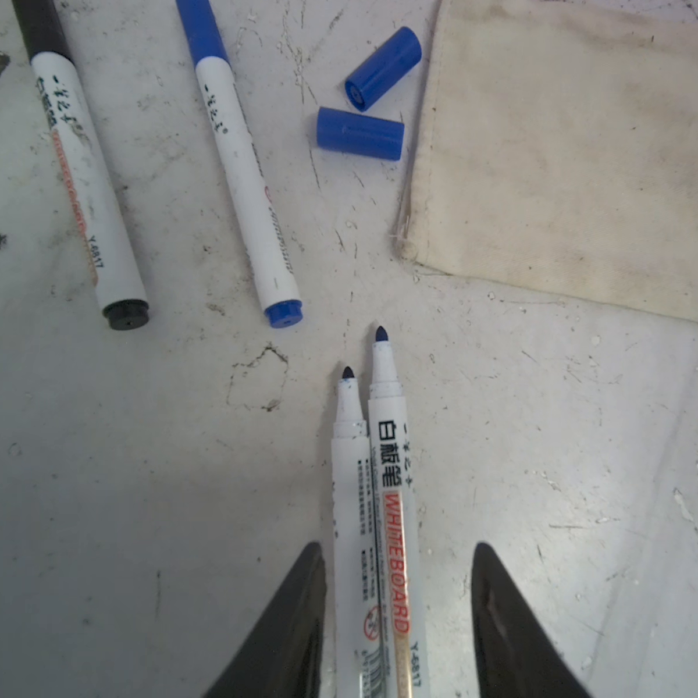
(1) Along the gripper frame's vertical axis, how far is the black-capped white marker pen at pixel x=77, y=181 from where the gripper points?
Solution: 7.4 centimetres up.
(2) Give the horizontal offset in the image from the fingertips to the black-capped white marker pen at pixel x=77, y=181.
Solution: 11.3 centimetres to the left.
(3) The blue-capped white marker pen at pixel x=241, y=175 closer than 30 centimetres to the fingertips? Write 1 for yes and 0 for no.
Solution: 1
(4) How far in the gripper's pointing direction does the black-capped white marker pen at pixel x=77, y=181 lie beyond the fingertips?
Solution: Around 8.8 centimetres.
